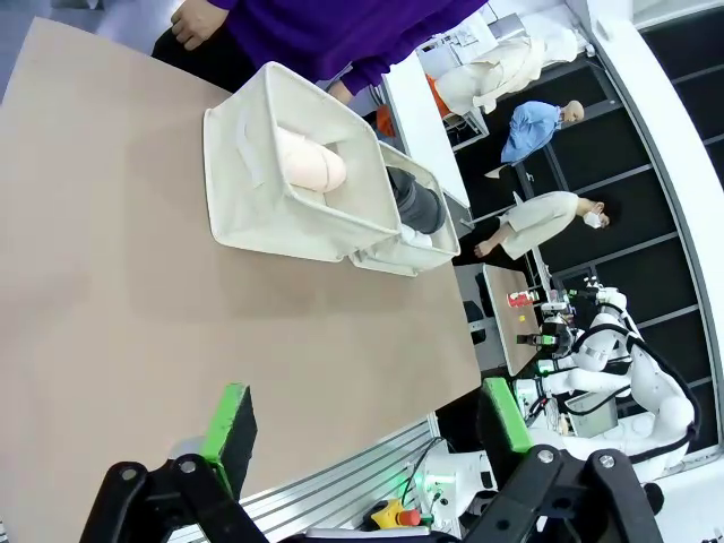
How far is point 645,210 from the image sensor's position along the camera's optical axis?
3.739 m

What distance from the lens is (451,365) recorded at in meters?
1.005

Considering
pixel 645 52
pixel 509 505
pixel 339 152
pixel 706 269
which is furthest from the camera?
pixel 645 52

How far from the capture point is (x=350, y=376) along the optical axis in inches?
25.69

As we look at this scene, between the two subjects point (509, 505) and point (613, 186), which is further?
point (613, 186)

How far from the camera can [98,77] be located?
404 millimetres

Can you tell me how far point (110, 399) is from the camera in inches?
13.00

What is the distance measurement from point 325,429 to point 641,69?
525.4 centimetres

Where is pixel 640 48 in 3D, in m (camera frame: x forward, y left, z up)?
(3.571, -3.399, 2.793)

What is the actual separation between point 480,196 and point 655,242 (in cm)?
218.3

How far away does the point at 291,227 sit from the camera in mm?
530

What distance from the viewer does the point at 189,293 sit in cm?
45.0

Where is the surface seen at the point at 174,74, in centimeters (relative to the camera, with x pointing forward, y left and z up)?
(51.9, 27.9, 30.6)

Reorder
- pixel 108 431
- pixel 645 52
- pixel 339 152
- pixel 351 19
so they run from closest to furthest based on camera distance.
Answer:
1. pixel 108 431
2. pixel 351 19
3. pixel 339 152
4. pixel 645 52

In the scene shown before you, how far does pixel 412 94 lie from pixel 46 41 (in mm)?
1474

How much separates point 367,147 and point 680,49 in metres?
5.291

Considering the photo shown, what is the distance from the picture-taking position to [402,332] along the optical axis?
0.839 m

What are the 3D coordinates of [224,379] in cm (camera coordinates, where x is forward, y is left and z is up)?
(45.4, 16.0, -11.9)

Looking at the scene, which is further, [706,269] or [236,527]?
[706,269]

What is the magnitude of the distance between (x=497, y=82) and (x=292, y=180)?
1815 mm

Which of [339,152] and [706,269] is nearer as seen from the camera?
[339,152]

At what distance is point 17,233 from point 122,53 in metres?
0.309

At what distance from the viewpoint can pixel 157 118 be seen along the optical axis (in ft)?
1.558
